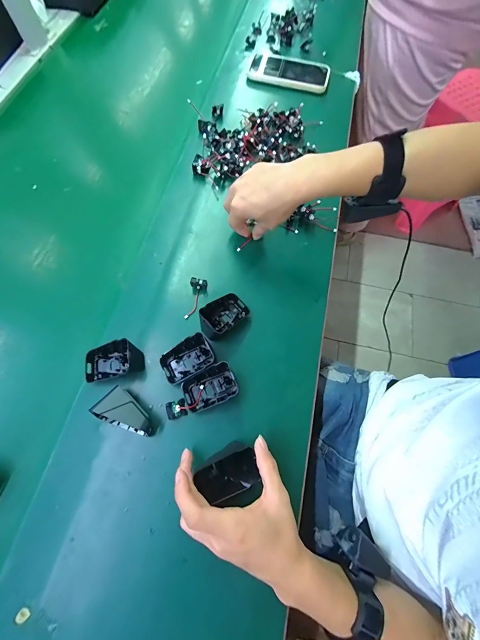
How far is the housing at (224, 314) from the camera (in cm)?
37.1
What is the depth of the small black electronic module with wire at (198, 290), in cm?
39.1
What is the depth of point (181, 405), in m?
0.336
